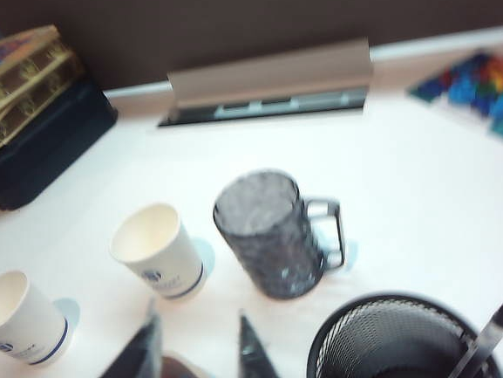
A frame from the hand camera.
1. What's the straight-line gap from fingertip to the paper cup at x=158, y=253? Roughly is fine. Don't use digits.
two hundred sixty-two millimetres
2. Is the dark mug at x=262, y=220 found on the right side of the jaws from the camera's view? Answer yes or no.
yes
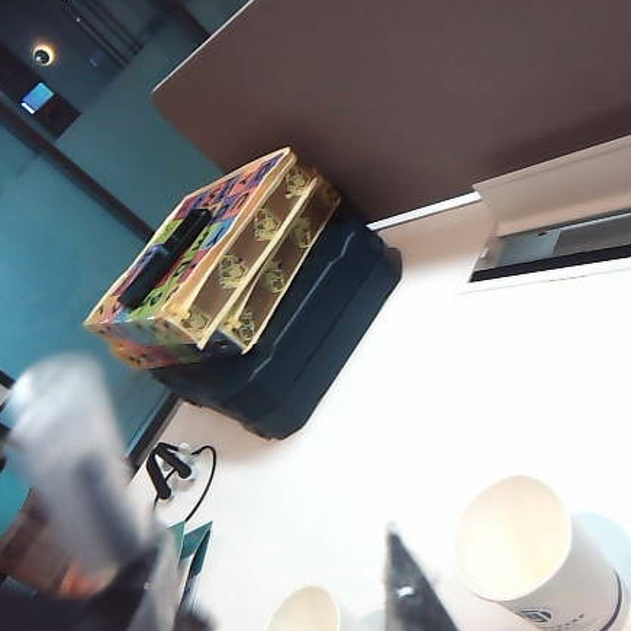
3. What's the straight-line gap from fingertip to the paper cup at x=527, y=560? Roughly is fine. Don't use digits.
three hundred forty-seven millimetres
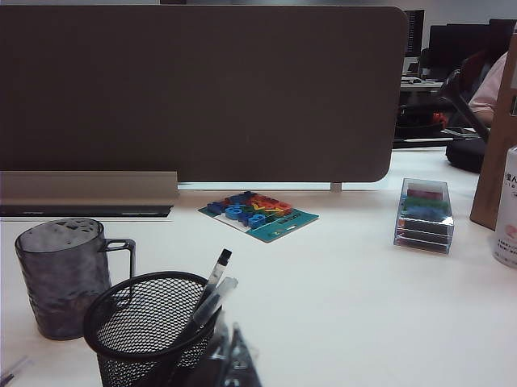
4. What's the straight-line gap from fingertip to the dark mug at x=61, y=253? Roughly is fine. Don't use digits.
two hundred eighty-nine millimetres
